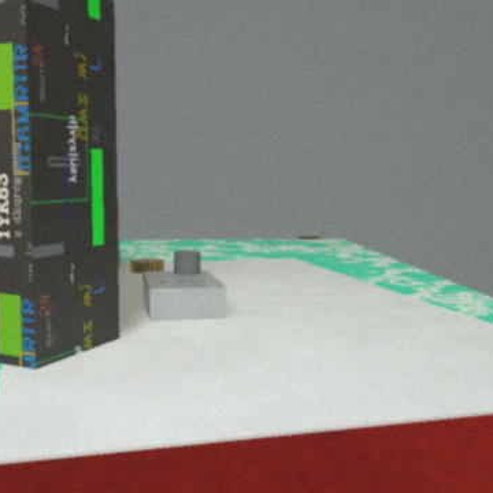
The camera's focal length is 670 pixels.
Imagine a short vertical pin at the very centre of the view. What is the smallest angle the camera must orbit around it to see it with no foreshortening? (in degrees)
6
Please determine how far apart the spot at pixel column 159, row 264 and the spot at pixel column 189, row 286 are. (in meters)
0.288
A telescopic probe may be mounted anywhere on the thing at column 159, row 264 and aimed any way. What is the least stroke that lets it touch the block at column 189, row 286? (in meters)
0.176
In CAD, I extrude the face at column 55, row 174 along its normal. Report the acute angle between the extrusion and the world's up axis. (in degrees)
90
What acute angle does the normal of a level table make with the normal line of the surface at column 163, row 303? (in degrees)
90
